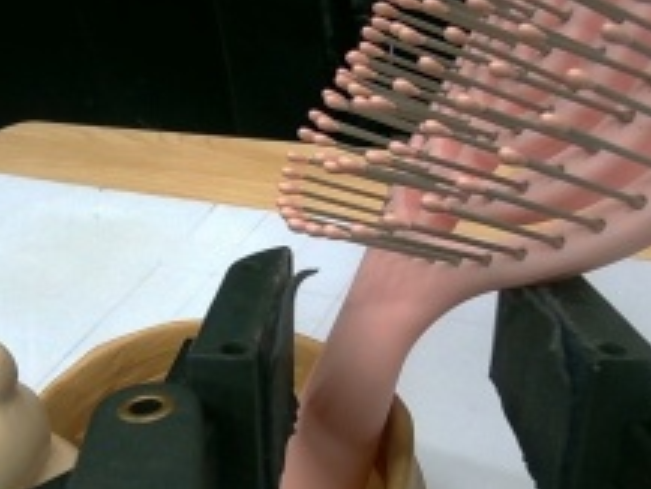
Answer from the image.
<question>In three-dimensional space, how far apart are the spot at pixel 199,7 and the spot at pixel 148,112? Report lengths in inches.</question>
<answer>About 11.4 in</answer>
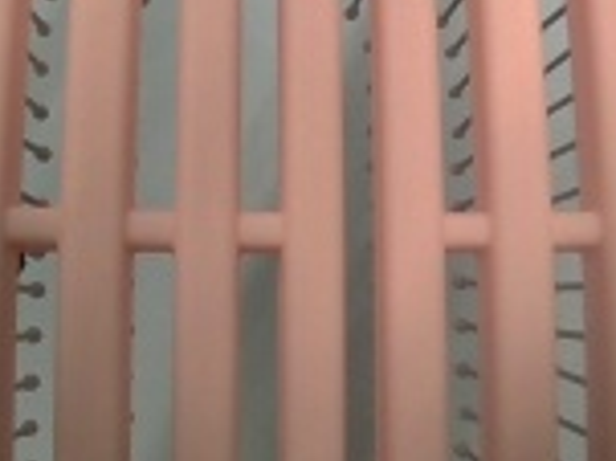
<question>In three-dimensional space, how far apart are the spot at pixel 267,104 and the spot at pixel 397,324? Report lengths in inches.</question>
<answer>About 3.4 in</answer>
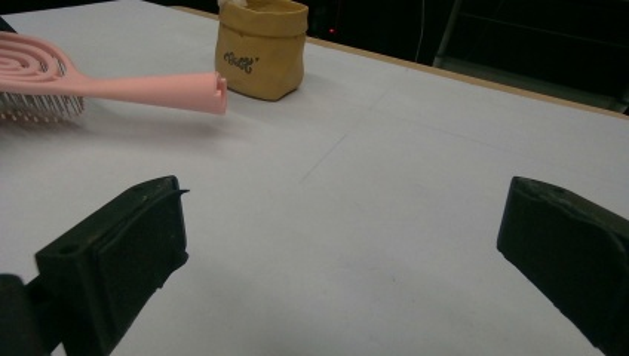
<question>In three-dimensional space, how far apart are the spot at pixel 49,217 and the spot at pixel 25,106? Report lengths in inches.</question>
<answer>About 4.5 in</answer>
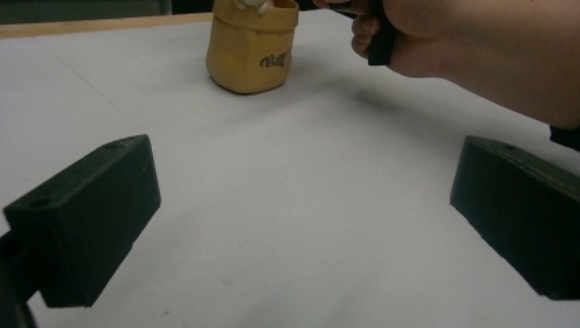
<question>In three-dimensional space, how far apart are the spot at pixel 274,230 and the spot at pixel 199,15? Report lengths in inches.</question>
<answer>About 18.5 in</answer>
